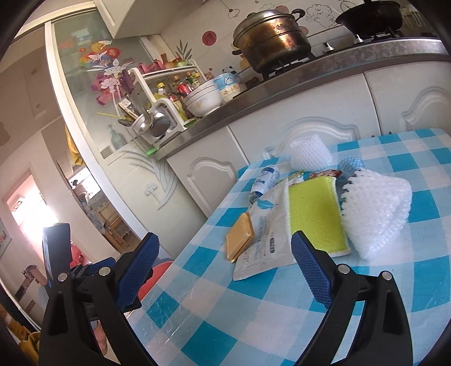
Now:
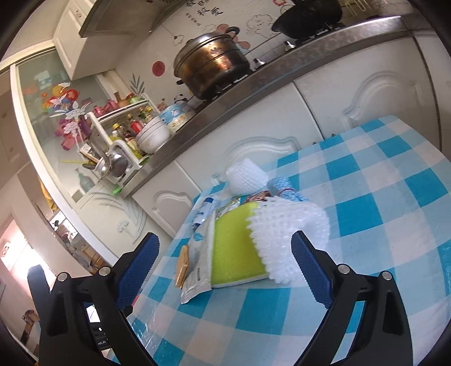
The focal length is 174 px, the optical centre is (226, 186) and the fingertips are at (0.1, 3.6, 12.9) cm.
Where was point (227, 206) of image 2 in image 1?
[292, 178]
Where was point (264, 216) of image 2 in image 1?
[366, 185]
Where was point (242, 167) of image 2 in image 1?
[311, 141]
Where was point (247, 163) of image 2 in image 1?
[317, 139]
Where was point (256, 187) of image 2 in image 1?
[320, 165]
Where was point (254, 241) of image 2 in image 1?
[346, 211]
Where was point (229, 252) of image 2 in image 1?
[307, 224]
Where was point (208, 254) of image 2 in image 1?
[286, 223]
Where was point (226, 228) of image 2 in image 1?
[301, 199]
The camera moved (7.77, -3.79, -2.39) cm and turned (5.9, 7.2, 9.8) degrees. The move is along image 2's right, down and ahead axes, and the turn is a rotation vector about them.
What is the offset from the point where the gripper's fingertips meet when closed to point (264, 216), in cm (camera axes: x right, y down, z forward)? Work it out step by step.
Match in image 1: (366, 185)
Lens distortion: too large to triangulate
Depth ≈ 16.5 cm
Right of the camera ≈ 3.7 cm
Down from the camera ≈ 3.0 cm
Offset = (right, down, depth) − fingertips = (3.7, 3.0, 16.5) − (0.1, 3.6, 12.9) = (3.6, -0.6, 3.6) cm
Would the fingertips close on that exact spot? no
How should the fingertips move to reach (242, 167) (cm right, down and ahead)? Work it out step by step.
Match in image 1: (311, 141)
Lens distortion: too large to triangulate
Depth ≈ 35.1 cm
Right of the camera = (x − centre x) × depth ÷ focal length = (242 − 226) × 35.1 ÷ 174 = 3.2 cm
Down from the camera = (y − centre y) × depth ÷ focal length = (167 − 186) × 35.1 ÷ 174 = -3.8 cm
Offset = (right, down, depth) − fingertips = (3.2, -3.8, 35.1) − (0.1, 3.6, 12.9) = (3.1, -7.4, 22.2) cm
Would the fingertips close on that exact spot? no
